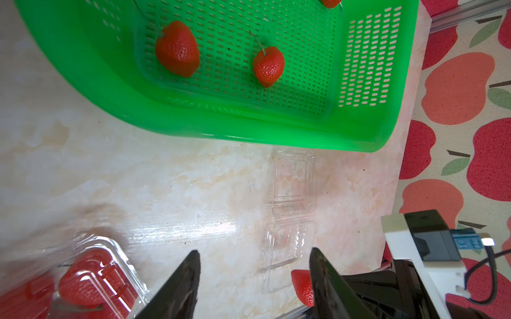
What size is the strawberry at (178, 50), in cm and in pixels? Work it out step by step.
Actual size ≈ 3.8 cm
Opposite edges: (165, 67), (192, 33)
Apparent size = √((192 - 165)² + (67 - 33)²) = 43 px
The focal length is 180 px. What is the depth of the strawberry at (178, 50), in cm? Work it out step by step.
Distance = focal length × actual size / apparent size = 180 × 3.8 / 43 = 15.9 cm
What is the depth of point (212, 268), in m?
0.246
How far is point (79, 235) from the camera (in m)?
0.167
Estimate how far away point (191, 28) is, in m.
0.190
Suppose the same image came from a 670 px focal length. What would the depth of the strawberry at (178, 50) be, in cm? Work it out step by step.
Distance = focal length × actual size / apparent size = 670 × 3.8 / 43 = 59.2 cm
